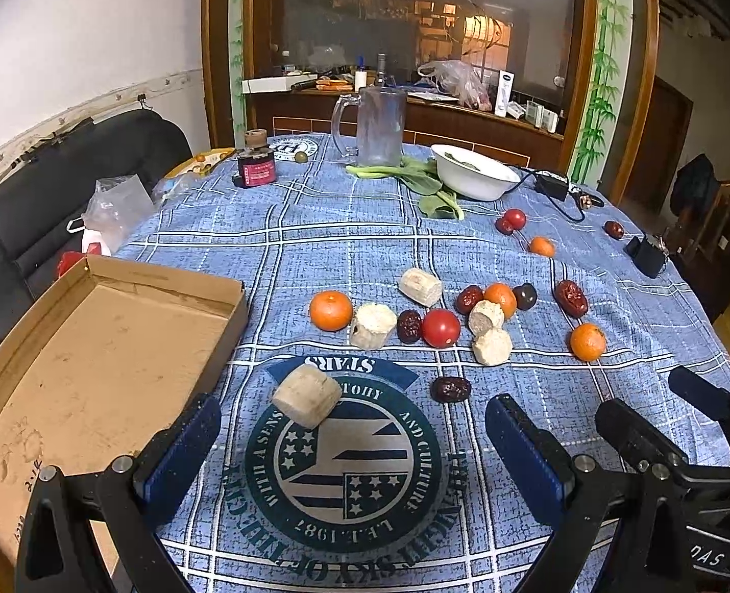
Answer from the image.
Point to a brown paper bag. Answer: This photo doesn't show any brown paper bag.
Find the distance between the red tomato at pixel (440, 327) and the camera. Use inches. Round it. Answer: It's about 9 inches away.
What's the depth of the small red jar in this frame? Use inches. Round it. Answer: 16 inches, roughly.
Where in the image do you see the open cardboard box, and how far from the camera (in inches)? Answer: (90, 363), 7 inches
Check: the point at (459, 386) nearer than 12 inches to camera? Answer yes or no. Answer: Yes
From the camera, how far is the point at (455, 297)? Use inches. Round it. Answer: Somewhere near 11 inches.
